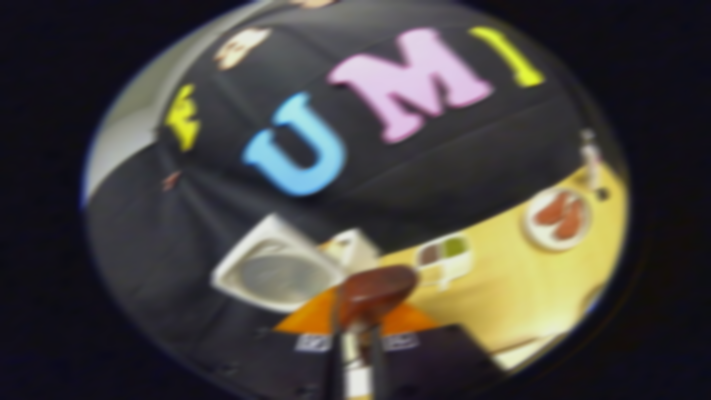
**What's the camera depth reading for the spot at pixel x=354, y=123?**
roughly 17.7 inches

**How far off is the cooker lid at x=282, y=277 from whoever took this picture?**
roughly 12.0 inches

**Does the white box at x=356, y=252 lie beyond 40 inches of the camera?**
no

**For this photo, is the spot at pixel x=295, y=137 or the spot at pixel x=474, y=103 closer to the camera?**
the spot at pixel x=474, y=103

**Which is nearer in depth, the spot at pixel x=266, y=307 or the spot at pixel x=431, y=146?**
the spot at pixel x=266, y=307

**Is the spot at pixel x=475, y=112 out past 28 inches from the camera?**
no

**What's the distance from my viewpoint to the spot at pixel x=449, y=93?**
roughly 13.8 inches

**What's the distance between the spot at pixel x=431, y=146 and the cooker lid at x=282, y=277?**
roughly 19.8 inches

